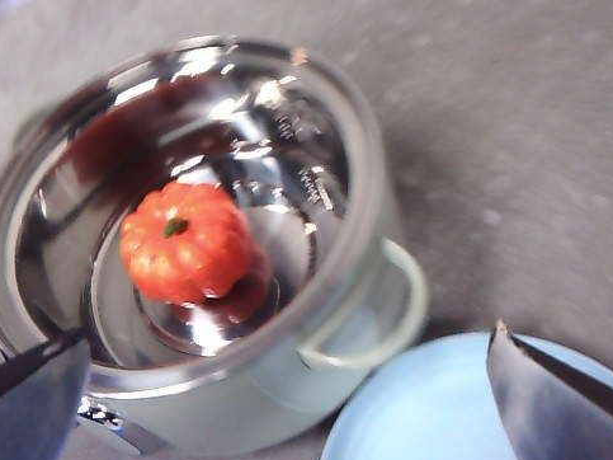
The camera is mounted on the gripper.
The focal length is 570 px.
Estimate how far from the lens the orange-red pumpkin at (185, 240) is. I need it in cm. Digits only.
32.7
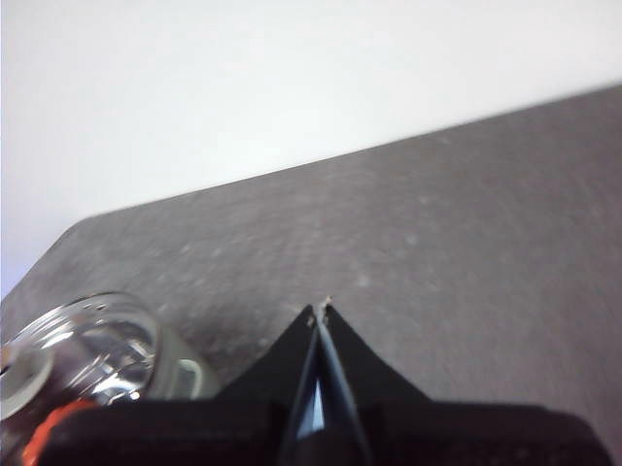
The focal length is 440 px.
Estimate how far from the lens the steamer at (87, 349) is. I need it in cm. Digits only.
49.0
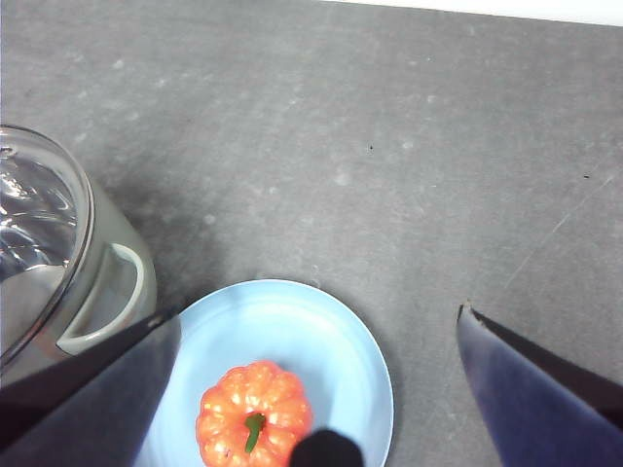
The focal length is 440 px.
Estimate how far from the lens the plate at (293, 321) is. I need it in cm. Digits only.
37.6
